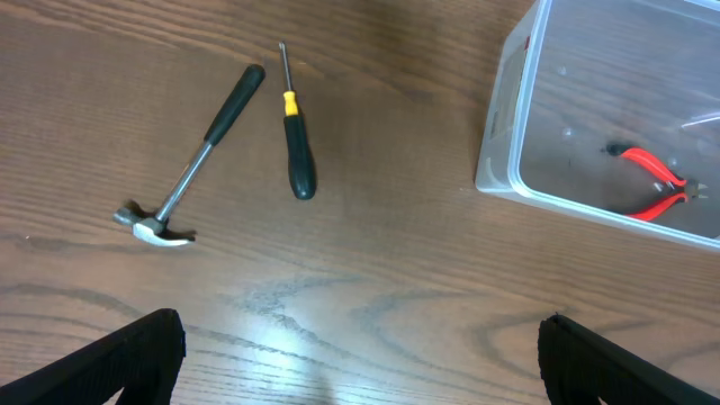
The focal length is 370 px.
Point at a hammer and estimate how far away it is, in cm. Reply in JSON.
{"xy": [149, 223], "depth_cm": 31.6}
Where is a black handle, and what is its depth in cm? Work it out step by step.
Pixel: (253, 77)
Edges: (209, 142), (260, 66)
Span in the image = sqrt((260 - 209)^2 + (142 - 66)^2) = 92 px
Real span ≈ 8.4 cm
Distance = focal length * real span / span in the image = 370 * 8.4 / 92 = 33.8 cm
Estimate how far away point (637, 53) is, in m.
0.38
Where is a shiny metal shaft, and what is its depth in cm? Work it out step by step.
Pixel: (200, 156)
Edges: (158, 221), (209, 143)
Span in the image = sqrt((209 - 158)^2 + (221 - 143)^2) = 93 px
Real span ≈ 8.2 cm
Distance = focal length * real span / span in the image = 370 * 8.2 / 93 = 32.6 cm
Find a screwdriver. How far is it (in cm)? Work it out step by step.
Pixel: (300, 164)
Edges: (281, 41), (306, 199)
Span in the image = sqrt((306 - 281)^2 + (199 - 41)^2) = 160 px
Real span ≈ 15.2 cm
Distance = focal length * real span / span in the image = 370 * 15.2 / 160 = 35.1 cm
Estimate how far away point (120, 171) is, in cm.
32.5
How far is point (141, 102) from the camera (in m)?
0.33
